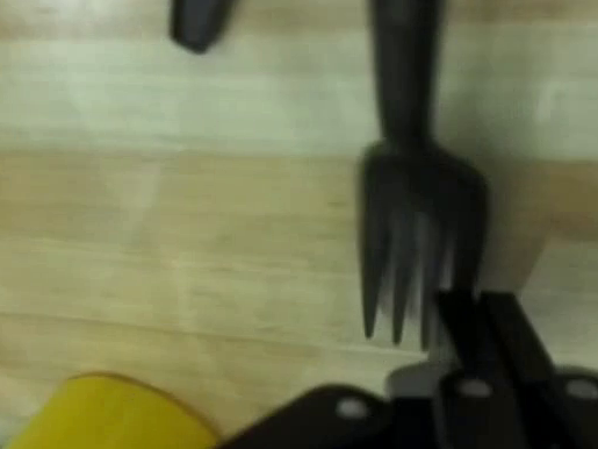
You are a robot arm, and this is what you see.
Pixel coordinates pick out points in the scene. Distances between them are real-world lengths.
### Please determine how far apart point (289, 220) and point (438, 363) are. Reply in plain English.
Going straight from point (289, 220) to point (438, 363) covers 4.9 cm.

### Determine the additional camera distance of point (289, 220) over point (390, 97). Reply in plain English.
Along the optical axis, point (289, 220) is offset behind point (390, 97) by 3.1 cm.

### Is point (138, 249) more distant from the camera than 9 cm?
Yes.

